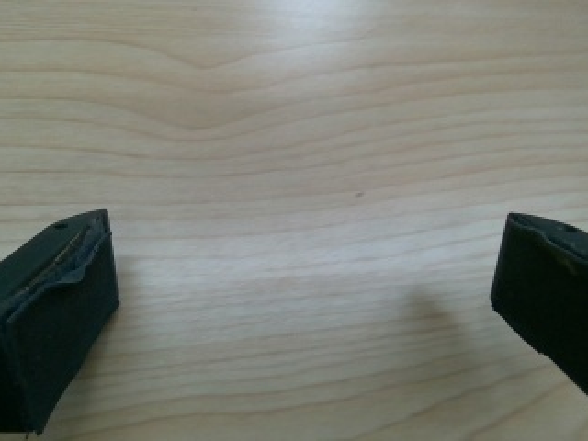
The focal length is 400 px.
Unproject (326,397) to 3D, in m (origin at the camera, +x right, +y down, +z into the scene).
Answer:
(0.008, 0.045, 0.102)

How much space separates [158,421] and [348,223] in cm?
7.4

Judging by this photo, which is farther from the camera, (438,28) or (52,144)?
(438,28)

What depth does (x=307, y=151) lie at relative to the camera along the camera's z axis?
0.421ft

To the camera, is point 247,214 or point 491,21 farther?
point 491,21

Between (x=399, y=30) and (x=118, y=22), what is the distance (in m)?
0.10

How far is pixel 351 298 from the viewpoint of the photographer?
11.3cm

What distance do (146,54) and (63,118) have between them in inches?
1.41

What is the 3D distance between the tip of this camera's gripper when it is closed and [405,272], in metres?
0.03

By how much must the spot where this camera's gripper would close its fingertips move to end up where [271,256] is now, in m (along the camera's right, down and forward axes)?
(-0.008, 0.008, 0.002)

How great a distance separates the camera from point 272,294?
0.11 metres

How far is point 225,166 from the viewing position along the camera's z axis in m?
0.12

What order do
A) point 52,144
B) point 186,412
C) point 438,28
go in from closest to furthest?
point 186,412 → point 52,144 → point 438,28

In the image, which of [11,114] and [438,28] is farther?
[438,28]

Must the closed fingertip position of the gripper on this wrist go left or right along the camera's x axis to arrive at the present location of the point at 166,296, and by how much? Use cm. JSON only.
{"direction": "left", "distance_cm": 3.6}

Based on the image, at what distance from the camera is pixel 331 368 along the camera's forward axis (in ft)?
0.34

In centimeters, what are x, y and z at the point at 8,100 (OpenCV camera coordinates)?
(-9.3, -3.9, 12.2)

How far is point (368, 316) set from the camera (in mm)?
112

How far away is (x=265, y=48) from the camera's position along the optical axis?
0.14m

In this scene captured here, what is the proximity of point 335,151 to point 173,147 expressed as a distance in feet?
0.17

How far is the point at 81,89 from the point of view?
0.412 ft

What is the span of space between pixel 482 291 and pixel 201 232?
83mm

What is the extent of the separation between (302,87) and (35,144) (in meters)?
0.09

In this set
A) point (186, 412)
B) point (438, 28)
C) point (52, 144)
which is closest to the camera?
point (186, 412)

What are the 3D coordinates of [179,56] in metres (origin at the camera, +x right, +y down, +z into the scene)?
(-0.040, -0.057, 0.135)

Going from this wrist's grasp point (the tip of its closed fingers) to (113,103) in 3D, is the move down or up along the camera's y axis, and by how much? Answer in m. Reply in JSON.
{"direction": "up", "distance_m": 0.040}

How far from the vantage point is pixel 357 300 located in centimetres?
11.3
